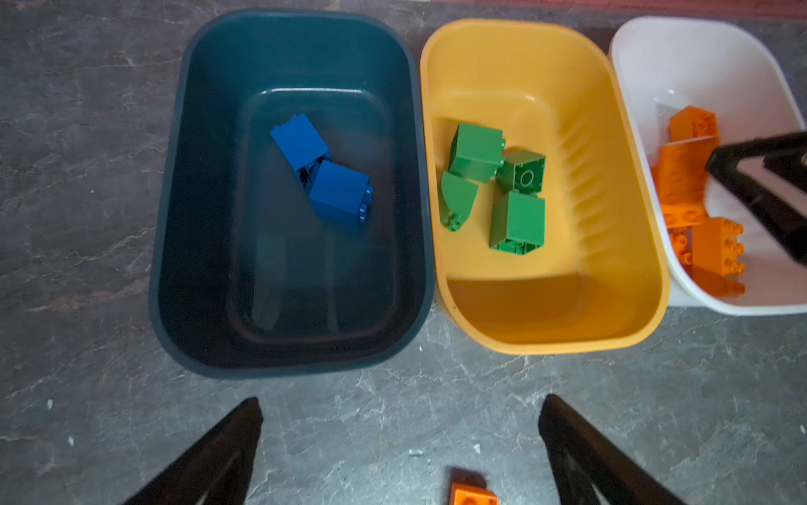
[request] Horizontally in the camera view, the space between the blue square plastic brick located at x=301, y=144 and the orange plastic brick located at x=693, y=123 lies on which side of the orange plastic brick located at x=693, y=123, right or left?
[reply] Left.
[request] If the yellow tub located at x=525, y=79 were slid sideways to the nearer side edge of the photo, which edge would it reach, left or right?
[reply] Right.
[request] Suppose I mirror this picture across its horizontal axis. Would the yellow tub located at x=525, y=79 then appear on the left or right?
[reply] Right.
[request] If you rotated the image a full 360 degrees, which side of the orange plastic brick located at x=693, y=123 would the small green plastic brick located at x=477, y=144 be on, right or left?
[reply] Left.
